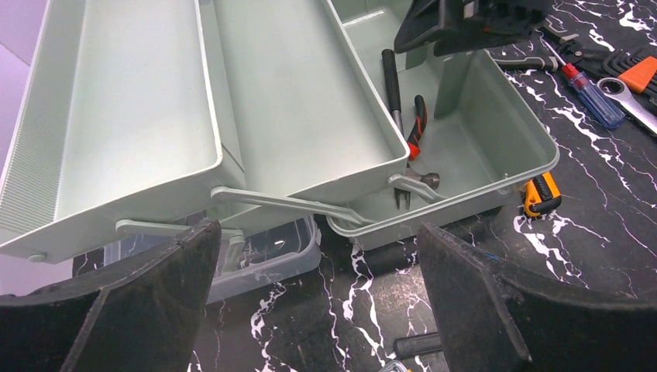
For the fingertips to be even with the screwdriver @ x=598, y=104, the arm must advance 10.2 in.
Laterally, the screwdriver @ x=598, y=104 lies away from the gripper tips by 13.4 in right.
